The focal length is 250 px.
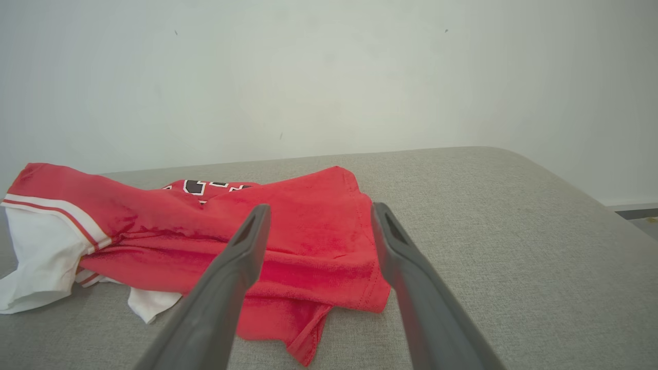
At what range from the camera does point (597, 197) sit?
2.436 feet

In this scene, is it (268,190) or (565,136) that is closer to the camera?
(268,190)

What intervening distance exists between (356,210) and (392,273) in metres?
0.190

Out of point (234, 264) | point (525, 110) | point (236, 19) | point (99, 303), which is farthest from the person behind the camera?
point (525, 110)

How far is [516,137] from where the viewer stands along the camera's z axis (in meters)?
0.659

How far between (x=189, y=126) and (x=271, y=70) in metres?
0.258

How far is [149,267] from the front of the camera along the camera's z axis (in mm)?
221

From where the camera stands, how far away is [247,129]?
2.136 ft

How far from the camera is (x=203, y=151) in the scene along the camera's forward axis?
67.9 cm

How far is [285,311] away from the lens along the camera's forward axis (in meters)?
0.195

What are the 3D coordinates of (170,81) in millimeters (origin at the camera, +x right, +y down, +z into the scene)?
(-384, -299, 595)

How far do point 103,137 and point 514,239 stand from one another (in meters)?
0.921

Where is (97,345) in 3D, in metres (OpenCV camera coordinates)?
(-0.187, 0.112, 0.193)

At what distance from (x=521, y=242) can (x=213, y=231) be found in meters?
0.304

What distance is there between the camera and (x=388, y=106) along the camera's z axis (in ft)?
2.048

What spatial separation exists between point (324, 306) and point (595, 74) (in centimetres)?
85.1

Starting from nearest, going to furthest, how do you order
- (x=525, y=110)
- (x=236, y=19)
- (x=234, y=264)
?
(x=234, y=264)
(x=236, y=19)
(x=525, y=110)

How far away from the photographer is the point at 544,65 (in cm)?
57.3

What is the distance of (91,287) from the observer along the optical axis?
0.235m

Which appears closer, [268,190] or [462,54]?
[268,190]

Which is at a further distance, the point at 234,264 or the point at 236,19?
the point at 236,19

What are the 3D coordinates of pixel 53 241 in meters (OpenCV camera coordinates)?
(-0.251, 0.032, 0.216)

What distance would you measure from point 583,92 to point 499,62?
24.4cm
